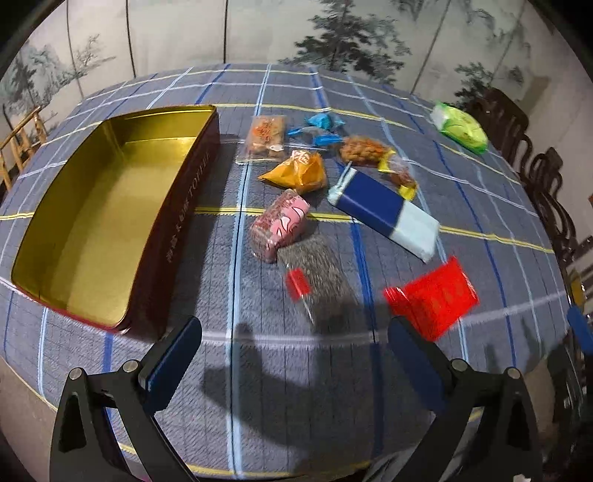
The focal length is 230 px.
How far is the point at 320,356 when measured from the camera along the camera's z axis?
0.147 m

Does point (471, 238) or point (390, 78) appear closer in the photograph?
point (471, 238)

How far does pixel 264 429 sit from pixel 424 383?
0.110 m

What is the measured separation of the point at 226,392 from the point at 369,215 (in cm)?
18.5

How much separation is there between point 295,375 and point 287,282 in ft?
0.213

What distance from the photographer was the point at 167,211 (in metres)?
0.136

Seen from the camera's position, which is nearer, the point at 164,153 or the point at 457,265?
the point at 457,265

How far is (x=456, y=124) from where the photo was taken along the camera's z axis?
1.112 ft

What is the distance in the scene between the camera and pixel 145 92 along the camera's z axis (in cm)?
32.0

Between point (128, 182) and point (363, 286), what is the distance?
265 millimetres

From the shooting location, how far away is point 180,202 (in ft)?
0.511

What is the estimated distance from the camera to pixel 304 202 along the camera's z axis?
6.80 inches

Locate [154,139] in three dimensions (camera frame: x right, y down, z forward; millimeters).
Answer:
(-184, -148, 231)

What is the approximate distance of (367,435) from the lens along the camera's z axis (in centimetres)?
12.0

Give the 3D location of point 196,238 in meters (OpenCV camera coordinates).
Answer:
(-0.082, -0.012, 0.178)

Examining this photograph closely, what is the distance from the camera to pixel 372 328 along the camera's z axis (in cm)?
16.1

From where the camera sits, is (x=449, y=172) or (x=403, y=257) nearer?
(x=403, y=257)

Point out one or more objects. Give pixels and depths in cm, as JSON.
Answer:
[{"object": "orange pack", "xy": [300, 172], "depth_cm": 18.1}, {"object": "dark speckled pack", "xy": [318, 289], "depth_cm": 14.5}, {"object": "open maroon tin", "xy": [173, 207], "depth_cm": 14.4}, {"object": "red pack", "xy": [434, 296], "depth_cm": 16.9}, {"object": "pink pack", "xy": [281, 222], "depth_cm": 15.7}, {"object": "blue-and-white pack", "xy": [385, 214], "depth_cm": 19.8}]
